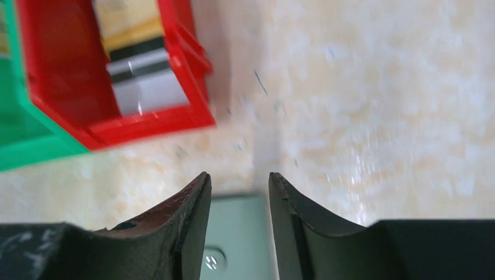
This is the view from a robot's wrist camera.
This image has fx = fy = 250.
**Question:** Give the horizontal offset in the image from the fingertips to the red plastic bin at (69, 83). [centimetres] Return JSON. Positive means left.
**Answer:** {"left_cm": 14.4}

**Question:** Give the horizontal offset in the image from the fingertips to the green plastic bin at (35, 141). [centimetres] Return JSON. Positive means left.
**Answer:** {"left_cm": 18.6}

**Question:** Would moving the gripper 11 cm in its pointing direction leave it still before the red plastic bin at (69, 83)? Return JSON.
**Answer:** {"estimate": false}

